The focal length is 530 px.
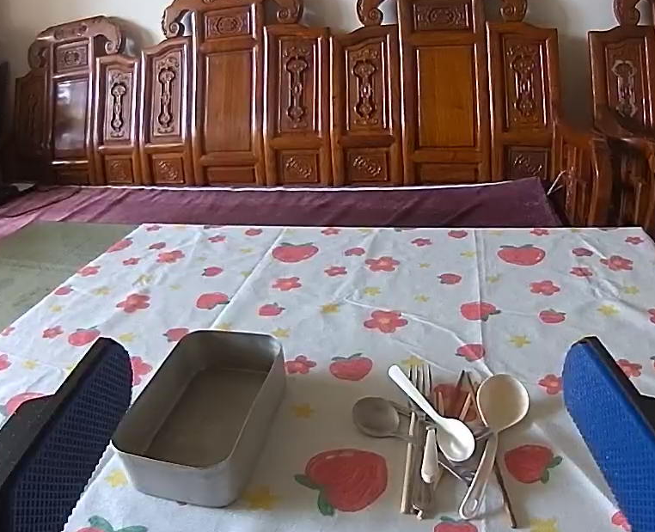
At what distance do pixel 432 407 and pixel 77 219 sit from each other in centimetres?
135.1

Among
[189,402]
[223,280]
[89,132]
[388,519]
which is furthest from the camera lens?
[89,132]

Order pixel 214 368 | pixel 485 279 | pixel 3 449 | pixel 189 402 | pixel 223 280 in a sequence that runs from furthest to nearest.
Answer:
1. pixel 223 280
2. pixel 485 279
3. pixel 214 368
4. pixel 189 402
5. pixel 3 449

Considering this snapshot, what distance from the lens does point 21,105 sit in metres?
1.909

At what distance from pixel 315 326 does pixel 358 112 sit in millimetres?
1036

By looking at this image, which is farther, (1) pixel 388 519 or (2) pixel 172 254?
(2) pixel 172 254

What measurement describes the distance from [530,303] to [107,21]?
70.76 inches

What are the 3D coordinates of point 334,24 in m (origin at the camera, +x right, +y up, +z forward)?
(0.019, 0.768, 1.570)

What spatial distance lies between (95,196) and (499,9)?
4.806 feet

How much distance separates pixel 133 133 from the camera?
1.792 metres

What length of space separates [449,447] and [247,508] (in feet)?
0.633

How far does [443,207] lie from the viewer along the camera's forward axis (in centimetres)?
134.7

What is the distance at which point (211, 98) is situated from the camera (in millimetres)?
1687

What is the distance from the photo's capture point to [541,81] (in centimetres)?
140.4

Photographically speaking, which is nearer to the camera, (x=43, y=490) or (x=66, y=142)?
(x=43, y=490)

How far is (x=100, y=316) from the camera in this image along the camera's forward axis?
750mm

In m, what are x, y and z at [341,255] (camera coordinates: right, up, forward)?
(0.024, 0.017, 0.892)

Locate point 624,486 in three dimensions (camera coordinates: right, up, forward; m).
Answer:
(0.055, -0.044, 0.083)

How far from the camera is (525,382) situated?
0.546 m

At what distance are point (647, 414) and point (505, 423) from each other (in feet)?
1.449

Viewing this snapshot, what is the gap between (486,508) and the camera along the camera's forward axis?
1.327ft

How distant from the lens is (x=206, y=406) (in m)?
0.559
